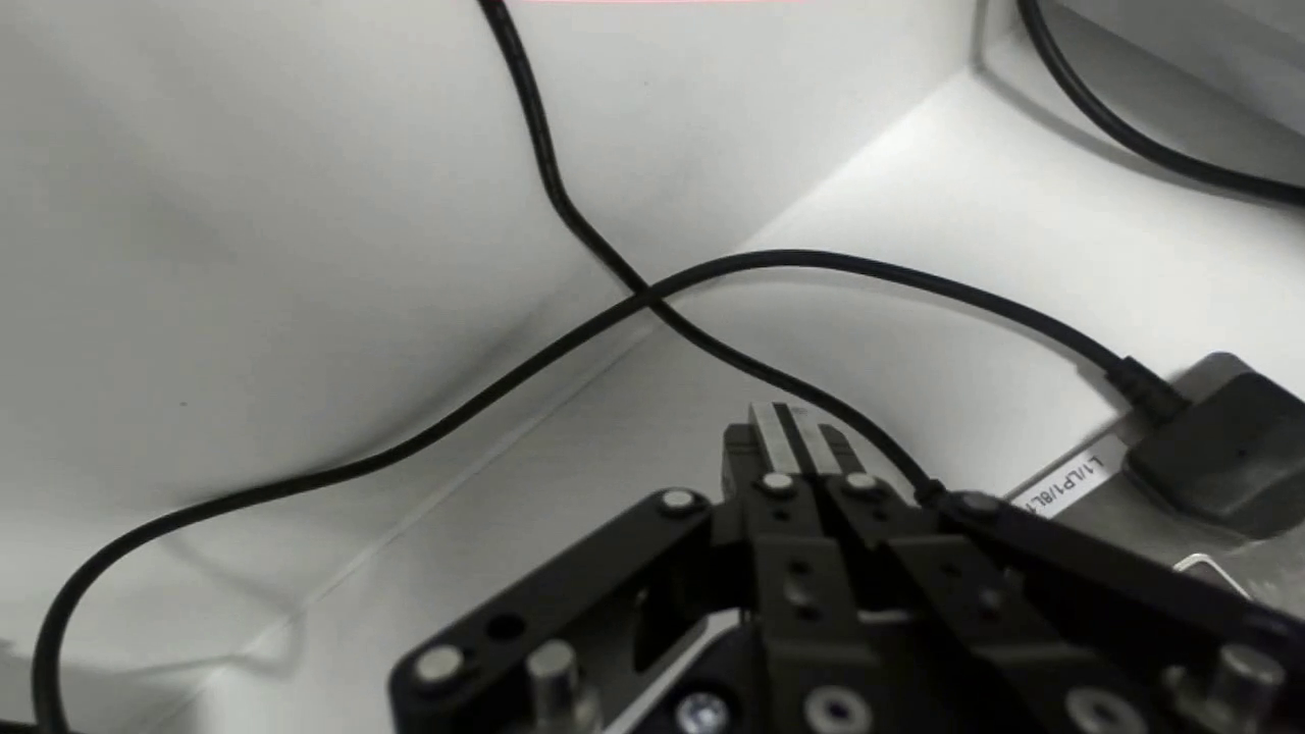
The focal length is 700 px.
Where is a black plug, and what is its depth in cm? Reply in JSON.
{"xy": [1223, 448], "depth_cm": 22.1}
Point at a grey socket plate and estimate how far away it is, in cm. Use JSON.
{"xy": [1123, 516], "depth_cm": 24.7}
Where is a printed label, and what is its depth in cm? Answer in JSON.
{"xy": [1066, 487], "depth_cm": 25.7}
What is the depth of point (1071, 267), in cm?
28.2
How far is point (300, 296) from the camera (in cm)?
25.1
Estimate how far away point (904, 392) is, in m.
0.294
